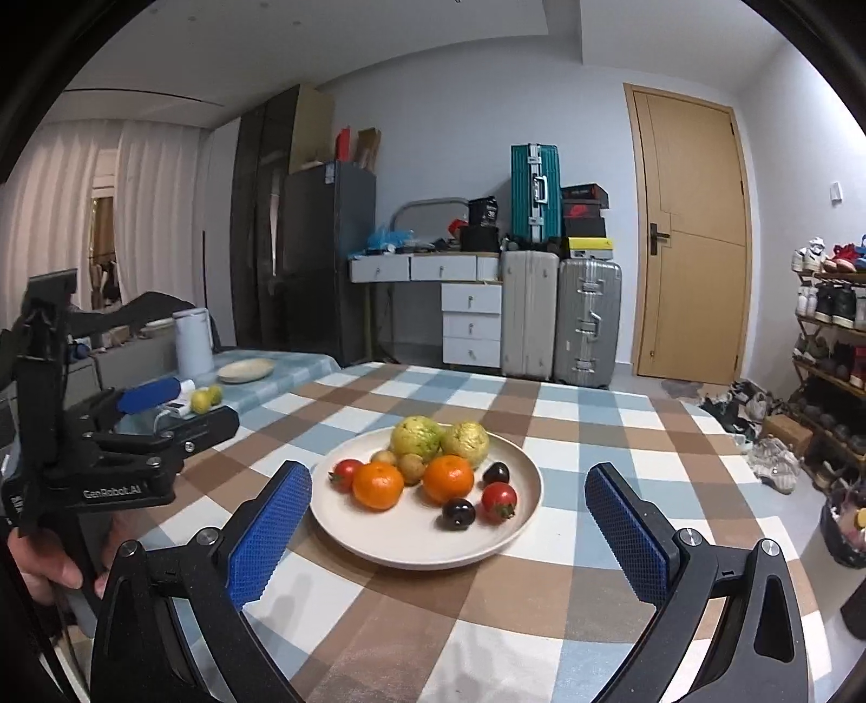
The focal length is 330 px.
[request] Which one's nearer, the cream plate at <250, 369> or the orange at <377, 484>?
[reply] Going with the orange.
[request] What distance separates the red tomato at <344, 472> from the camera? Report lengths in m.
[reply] I'd estimate 0.271 metres.
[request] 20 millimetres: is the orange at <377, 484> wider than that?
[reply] Yes
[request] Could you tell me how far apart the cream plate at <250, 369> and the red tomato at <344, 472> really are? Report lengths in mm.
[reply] Roughly 823 millimetres in a straight line.
